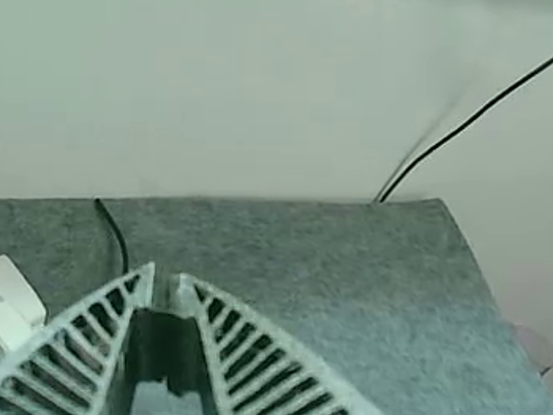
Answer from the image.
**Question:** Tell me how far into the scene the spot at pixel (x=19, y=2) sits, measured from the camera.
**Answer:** About 376mm

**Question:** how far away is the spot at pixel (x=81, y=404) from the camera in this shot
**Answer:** About 98mm

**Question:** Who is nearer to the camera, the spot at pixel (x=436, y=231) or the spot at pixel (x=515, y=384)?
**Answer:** The spot at pixel (x=515, y=384)

